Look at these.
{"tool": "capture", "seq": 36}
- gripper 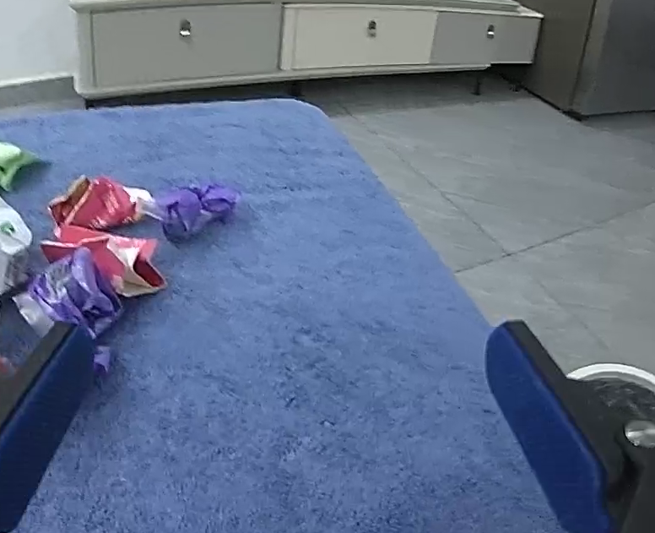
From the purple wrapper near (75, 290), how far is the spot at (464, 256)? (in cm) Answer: 102.5 centimeters
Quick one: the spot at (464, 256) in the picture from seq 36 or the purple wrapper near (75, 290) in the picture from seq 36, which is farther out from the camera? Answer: The spot at (464, 256) in the picture from seq 36
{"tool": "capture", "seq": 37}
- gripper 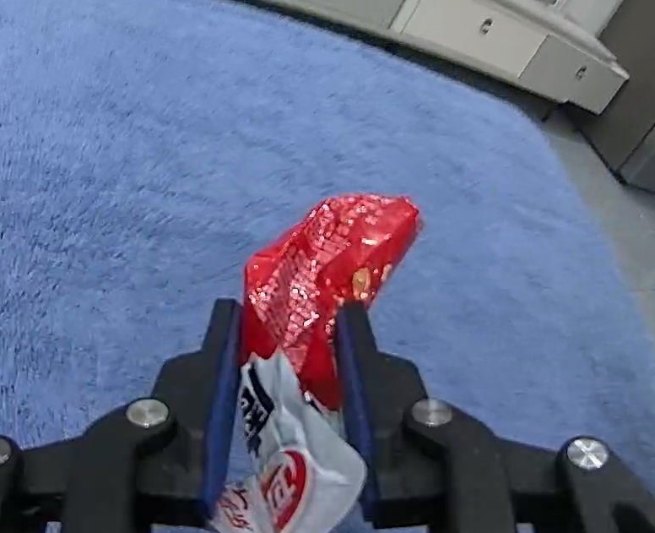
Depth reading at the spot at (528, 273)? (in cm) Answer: 35.7 centimeters
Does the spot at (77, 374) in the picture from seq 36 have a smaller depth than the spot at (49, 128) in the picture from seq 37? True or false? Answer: True
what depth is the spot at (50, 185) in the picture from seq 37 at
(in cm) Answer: 22.7 centimeters
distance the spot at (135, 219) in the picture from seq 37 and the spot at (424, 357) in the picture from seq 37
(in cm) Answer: 16.3 centimeters
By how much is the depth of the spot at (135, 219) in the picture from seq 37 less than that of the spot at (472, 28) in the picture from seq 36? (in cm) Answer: 155.5 centimeters
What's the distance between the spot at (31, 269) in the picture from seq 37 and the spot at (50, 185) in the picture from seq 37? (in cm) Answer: 5.2 centimeters
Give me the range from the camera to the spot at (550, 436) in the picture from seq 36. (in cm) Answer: 8.7 centimeters
